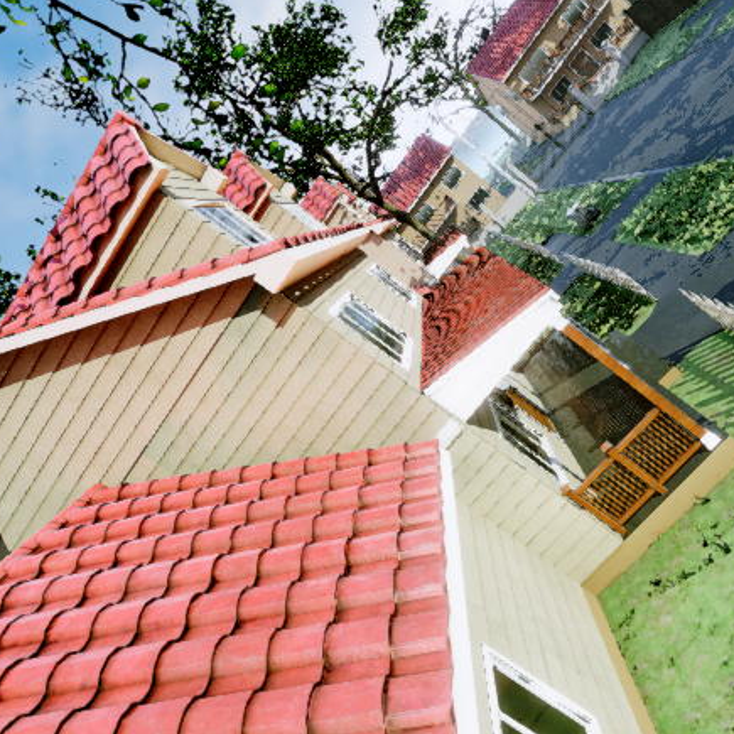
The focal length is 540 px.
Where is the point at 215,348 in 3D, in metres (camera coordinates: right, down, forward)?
(-1.92, -0.25, 7.09)

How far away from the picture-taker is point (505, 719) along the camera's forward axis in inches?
172

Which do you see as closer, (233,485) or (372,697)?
(372,697)

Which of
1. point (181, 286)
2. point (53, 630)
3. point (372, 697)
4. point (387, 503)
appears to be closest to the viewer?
point (372, 697)

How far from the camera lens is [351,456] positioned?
6979 millimetres

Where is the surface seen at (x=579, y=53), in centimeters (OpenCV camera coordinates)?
(1783, -2625, 4348)

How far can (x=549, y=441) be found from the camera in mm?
9537

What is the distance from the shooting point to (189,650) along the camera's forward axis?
13.7ft

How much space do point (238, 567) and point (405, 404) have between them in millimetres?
2884

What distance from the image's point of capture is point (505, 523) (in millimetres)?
7369

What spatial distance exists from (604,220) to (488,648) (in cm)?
1746

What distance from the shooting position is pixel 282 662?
3945 millimetres

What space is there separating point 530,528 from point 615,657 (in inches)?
69.1

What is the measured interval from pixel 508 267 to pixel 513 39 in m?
45.4

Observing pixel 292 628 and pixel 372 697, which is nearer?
pixel 372 697

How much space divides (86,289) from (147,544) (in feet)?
11.5

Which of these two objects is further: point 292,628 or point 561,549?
point 561,549

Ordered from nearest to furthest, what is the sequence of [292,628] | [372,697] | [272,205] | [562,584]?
[372,697] < [292,628] < [562,584] < [272,205]

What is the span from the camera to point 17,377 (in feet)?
24.5

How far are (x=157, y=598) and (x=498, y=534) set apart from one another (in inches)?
167

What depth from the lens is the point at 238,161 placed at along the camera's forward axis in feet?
40.5

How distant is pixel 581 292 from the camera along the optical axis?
1593 cm

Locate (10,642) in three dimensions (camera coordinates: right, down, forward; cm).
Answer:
(-300, 233, 486)
